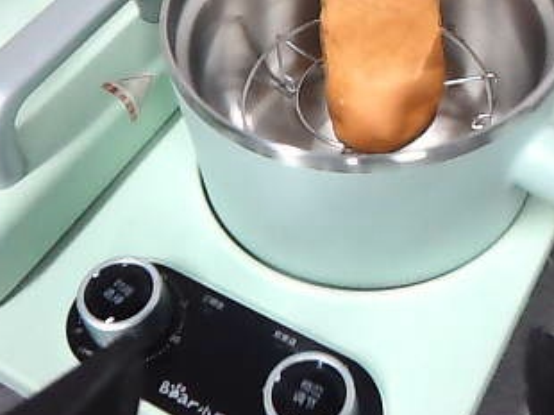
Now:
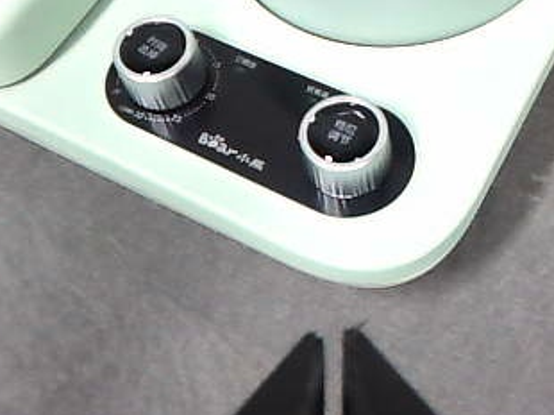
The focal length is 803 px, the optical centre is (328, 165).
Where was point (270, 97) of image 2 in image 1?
[236, 343]
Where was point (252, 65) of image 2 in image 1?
[220, 305]
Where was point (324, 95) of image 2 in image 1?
[291, 344]
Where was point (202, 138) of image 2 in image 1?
[163, 387]
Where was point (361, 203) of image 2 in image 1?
out of view
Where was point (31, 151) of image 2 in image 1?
out of view
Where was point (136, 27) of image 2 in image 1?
[103, 269]
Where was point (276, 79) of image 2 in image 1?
[243, 322]
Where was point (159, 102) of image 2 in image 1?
[121, 346]
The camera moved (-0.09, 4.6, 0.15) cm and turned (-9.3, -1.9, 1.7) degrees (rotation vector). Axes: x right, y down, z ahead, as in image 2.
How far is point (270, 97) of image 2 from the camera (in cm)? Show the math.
Same point in image 1: (236, 343)
Lens distortion: small
Corrected for the turn = (236, 343) rotated by (9.3, 1.9, -1.7) degrees = (268, 212)
Parallax in y = 212 - 97 = 115 px
Pixels from centre = 212 - 165 = 47 px
Depth = (focal length * move down - pixels from centre * move ahead) / parallax = (803 * 4.6 - 47 * 0.15) / 115 = (3693.8 - 7.05) / 115 = 3686.75 / 115 = 32.1 cm
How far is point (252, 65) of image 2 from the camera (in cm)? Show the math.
Same point in image 1: (220, 305)
Lens distortion: small
Corrected for the turn = (220, 305) rotated by (9.3, 1.9, -1.7) degrees = (251, 176)
Parallax in y = 176 - 65 = 111 px
Pixels from centre = 176 - 165 = 11 px
Depth = (focal length * move down - pixels from centre * move ahead) / parallax = (803 * 4.6 - 11 * 0.15) / 111 = (3693.8 - 1.65) / 111 = 3692.15 / 111 = 33.3 cm
